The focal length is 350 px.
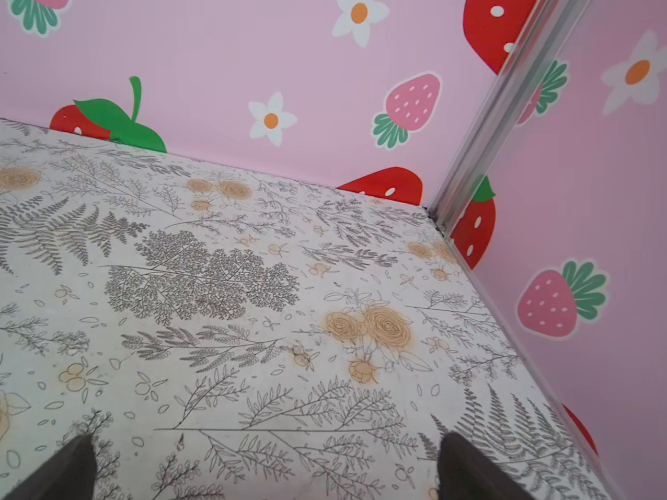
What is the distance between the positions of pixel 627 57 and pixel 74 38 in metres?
0.56

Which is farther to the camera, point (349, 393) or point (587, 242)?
point (587, 242)

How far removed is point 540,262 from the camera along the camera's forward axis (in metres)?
0.42

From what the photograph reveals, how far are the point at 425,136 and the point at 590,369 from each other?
0.30 m

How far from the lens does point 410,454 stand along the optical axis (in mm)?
227

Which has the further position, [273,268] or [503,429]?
[273,268]

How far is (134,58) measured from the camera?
383mm

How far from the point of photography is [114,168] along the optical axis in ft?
1.14

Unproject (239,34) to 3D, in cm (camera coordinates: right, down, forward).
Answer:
(-11.1, -23.4, 39.6)

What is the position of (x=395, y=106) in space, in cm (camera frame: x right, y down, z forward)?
(7.5, -17.2, 47.8)

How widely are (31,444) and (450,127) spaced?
0.53m

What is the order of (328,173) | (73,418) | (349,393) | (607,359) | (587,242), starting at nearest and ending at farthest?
(73,418) < (349,393) < (607,359) < (587,242) < (328,173)

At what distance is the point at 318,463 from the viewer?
0.655 feet

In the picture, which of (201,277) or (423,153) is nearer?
(201,277)

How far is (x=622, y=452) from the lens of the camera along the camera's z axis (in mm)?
320

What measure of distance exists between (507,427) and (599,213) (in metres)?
0.21

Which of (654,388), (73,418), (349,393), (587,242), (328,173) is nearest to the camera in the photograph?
(73,418)

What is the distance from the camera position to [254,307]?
10.65 inches

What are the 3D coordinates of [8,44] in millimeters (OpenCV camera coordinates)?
(-375, -225, 346)

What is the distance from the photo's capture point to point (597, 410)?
34.1 cm

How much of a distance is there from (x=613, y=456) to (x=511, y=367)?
9.7 cm

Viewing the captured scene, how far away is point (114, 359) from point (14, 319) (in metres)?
0.07

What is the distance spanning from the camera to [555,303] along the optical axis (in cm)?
39.6
